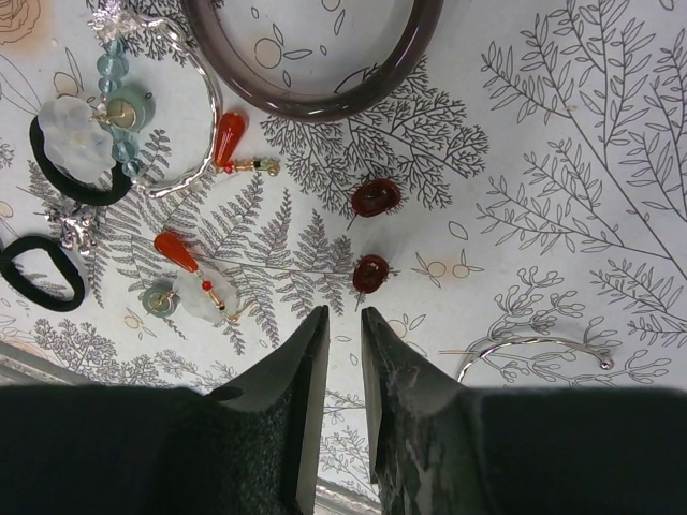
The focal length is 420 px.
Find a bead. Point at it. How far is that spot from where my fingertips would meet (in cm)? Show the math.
Where the fingertips would meet: at (345, 314), depth ≈ 14.9 cm
Bead: at (232, 123), depth ≈ 14.1 cm
Forward = object depth - fingertip depth = 14.1 - 14.9 = -0.8 cm
Right of the fingertips ≈ -3.8 cm
Down from the fingertips ≈ -6.5 cm
Total distance = sqrt(forward^2 + right^2 + down^2) = sqrt((-0.8)^2 + (-3.8)^2 + (-6.5)^2) = 7.6 cm
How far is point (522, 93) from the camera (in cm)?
12.7
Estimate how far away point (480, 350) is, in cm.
17.5
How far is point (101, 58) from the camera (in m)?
0.139
